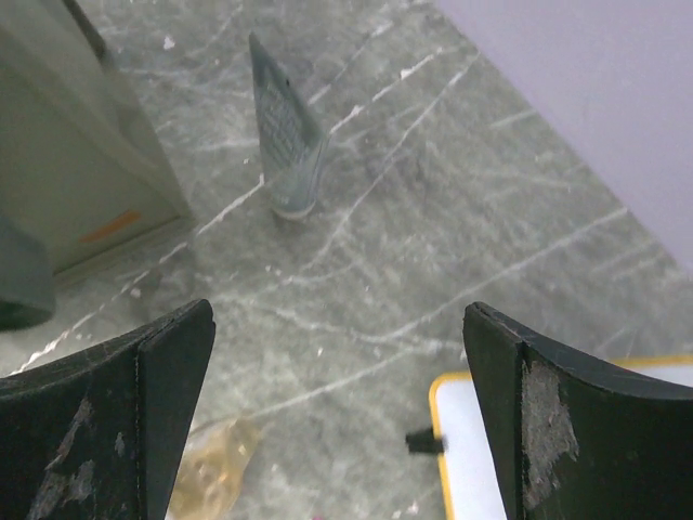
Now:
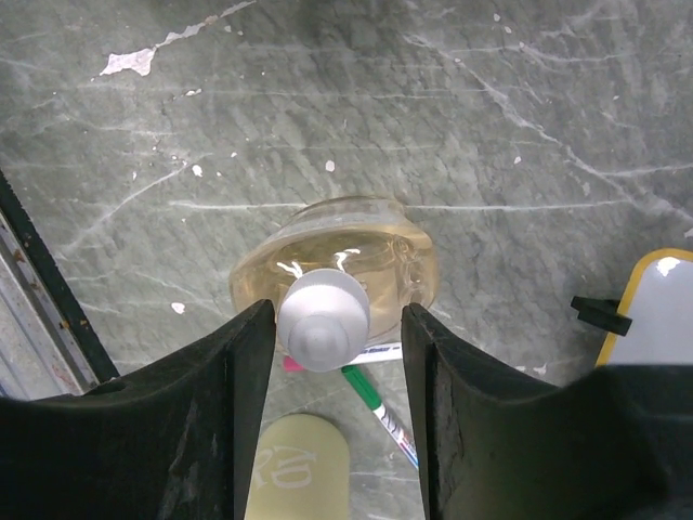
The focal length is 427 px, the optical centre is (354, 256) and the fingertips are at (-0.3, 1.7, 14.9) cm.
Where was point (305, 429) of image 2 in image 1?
out of view
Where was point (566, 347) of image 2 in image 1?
[423, 479]
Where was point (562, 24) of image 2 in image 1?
[312, 258]
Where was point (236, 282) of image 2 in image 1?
out of view
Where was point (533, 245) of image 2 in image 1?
[359, 407]
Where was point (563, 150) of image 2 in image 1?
[348, 332]
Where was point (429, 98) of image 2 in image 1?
[241, 332]
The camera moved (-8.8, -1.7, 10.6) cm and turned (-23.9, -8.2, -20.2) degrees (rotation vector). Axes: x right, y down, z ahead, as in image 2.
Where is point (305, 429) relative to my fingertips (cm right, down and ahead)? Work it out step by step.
In image 1: out of view, so can't triangulate
Depth ≈ 32.6 cm
Right of the camera = (x − centre x) × depth ÷ focal length = (305 − 354) × 32.6 ÷ 427 = -3.7 cm
Down from the camera = (y − centre y) × depth ÷ focal length = (429 − 256) × 32.6 ÷ 427 = 13.2 cm
Offset = (right, down, depth) − fingertips = (-3.7, 13.2, 32.6) − (-0.3, 1.7, 14.9) = (-3.4, 11.5, 17.7) cm
Between the fingers? no
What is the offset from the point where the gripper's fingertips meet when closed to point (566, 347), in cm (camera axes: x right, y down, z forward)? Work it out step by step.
In image 1: (423, 479)
Lens distortion: small
Corrected for the turn = (423, 479) rotated by (23.9, 8.2, 20.2) degrees = (430, 307)
Parallax in x = 430 − 566 = -136 px
Pixels from centre = 430 − 354 = 76 px
Depth = (focal length × move right − pixels from centre × move ahead) ÷ parallax = (427 × (-8.8) − 76 × 10.6) ÷ (-136) = (-3757.6 − 805.6) ÷ (-136) = -4563.2 ÷ (-136) = 33.6 cm
Right of the camera = (x − centre x) × depth ÷ focal length = (566 − 354) × 33.6 ÷ 427 = 16.7 cm
Down from the camera = (y − centre y) × depth ÷ focal length = (347 − 256) × 33.6 ÷ 427 = 7.2 cm
Offset = (right, down, depth) − fingertips = (16.7, 7.2, 33.6) − (-0.3, 1.7, 14.9) = (17.0, 5.5, 18.7) cm
Between the fingers? no
